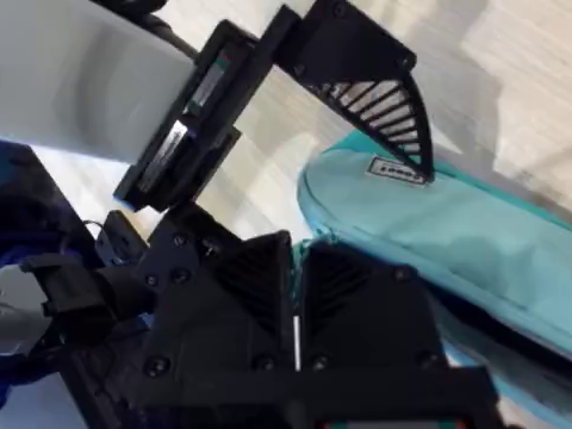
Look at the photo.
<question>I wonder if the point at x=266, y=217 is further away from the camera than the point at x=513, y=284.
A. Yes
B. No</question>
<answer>A.</answer>
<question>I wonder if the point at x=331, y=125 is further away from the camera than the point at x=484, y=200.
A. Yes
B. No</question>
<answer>A.</answer>
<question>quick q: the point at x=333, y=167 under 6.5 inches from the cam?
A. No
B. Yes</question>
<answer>A.</answer>
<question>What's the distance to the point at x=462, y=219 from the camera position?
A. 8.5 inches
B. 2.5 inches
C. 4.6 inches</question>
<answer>A.</answer>
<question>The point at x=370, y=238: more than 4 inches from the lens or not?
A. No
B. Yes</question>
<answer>B.</answer>
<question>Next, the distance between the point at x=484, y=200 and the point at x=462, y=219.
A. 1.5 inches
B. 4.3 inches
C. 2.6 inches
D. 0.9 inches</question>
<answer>D.</answer>
